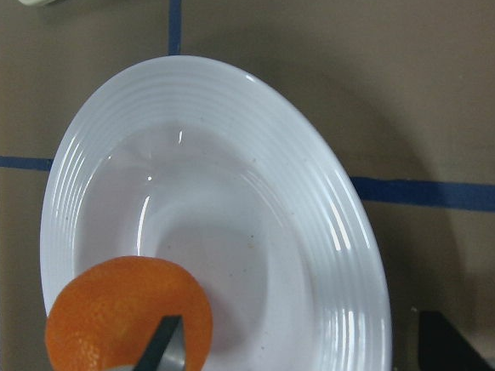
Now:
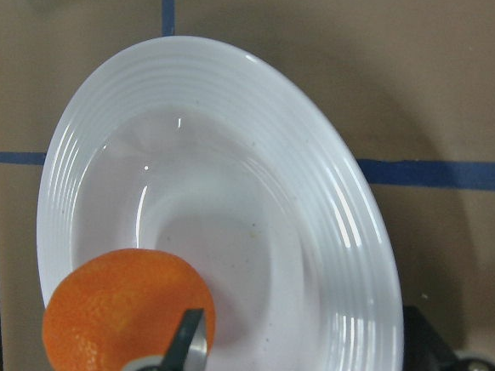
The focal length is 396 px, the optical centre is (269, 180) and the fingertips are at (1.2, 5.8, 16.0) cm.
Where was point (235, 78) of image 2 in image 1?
[236, 97]
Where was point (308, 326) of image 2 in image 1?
[303, 335]
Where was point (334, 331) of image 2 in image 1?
[327, 338]
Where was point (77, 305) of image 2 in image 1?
[80, 311]
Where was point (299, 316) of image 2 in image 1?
[294, 324]
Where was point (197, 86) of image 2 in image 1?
[200, 103]
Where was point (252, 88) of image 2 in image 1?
[252, 107]
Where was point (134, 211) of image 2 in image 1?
[136, 219]
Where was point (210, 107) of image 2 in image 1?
[212, 124]
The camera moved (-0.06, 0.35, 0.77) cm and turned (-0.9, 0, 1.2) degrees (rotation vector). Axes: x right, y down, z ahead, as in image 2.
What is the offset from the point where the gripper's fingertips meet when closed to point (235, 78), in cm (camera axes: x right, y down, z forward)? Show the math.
In image 1: (236, 97)
Lens distortion: small
Corrected for the turn = (236, 97) rotated by (0.9, 0, -1.2) degrees = (234, 91)
Shift in y = 91 − 78 = 13 px
Pixels from centre = 91 − 180 = -89 px
Depth = (focal length × move down − pixels from centre × move ahead) ÷ shift = (396 × 0.35 − (-89) × 0.77) ÷ 13 = (138.6 − (-68.53)) ÷ 13 = 207.13 ÷ 13 = 15.9 cm
Right of the camera = (x − centre x) × depth ÷ focal length = (235 − 269) × 15.9 ÷ 396 = -1.4 cm
Down from the camera = (y − centre y) × depth ÷ focal length = (78 − 180) × 15.9 ÷ 396 = -4.1 cm
From the fingertips = (right, down, depth) − fingertips = (-1.4, -4.1, 15.9) − (1.2, 5.8, 16.0) = (-2.6, -9.9, -0.1) cm
Would the fingertips close on that exact spot? no
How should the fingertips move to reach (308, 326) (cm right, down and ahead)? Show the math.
In image 1: (303, 335)
Lens distortion: small
Corrected for the turn = (303, 335) rotated by (0.9, 0, -1.2) degrees = (306, 327)
Shift in x = 306 − 308 = -2 px, too small to triangulate
Depth by eye ≈ 16.5 cm
Right of the camera = (x − centre x) × depth ÷ focal length = (308 − 269) × 16.5 ÷ 396 = 1.6 cm
Down from the camera = (y − centre y) × depth ÷ focal length = (326 − 180) × 16.5 ÷ 396 = 6.1 cm
From the fingertips = (right, down, depth) − fingertips = (1.6, 6.1, 16.5) − (1.2, 5.8, 16.0) = (0.4, 0.3, 0.5) cm
Would the fingertips close on that exact spot? yes
